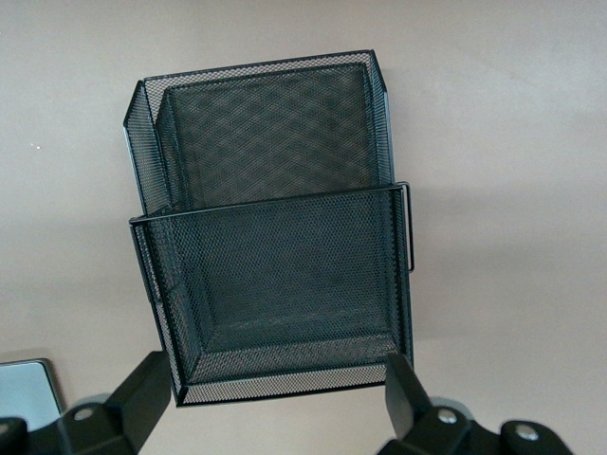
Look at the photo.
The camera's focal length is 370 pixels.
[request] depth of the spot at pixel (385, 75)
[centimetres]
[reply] 44.6 centimetres
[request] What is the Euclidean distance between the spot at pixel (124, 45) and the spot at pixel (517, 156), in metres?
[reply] 0.507 metres
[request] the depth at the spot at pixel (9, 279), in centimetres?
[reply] 50.1 centimetres
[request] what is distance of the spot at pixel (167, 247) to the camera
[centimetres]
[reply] 38.1 centimetres
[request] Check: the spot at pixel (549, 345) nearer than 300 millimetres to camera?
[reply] no
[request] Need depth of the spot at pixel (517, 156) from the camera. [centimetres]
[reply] 46.8 centimetres
